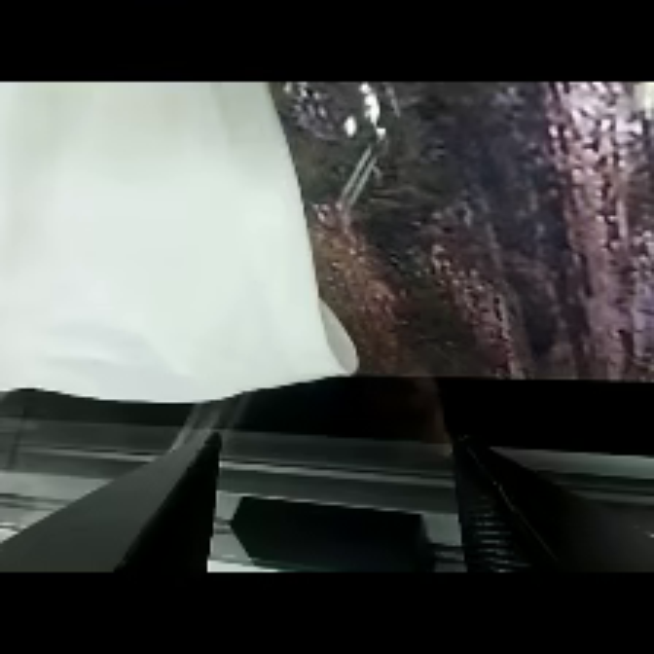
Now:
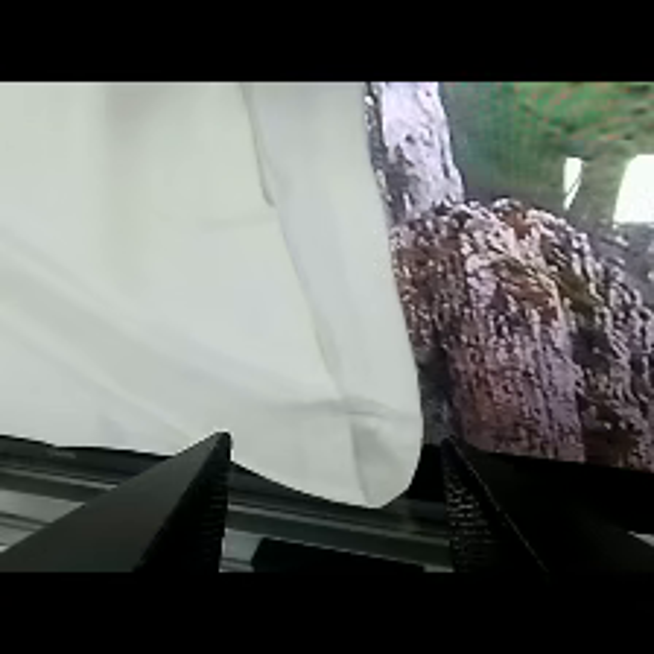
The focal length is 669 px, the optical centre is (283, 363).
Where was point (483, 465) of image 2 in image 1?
on the gripper
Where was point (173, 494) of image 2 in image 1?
on the gripper
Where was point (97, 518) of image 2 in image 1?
on the gripper
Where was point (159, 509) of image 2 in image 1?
on the gripper
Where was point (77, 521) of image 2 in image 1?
on the gripper
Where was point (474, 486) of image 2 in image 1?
on the gripper
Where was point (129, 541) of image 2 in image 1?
on the gripper
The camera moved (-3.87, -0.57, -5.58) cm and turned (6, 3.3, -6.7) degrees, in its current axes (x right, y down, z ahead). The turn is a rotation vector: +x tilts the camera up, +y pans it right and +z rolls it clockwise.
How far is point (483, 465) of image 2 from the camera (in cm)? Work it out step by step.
Same point in image 1: it moves with the camera, so can't triangulate
Estimated depth ~ 15.1 cm
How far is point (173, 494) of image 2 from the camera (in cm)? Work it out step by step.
Same point in image 1: it moves with the camera, so can't triangulate
Estimated depth ~ 13.5 cm
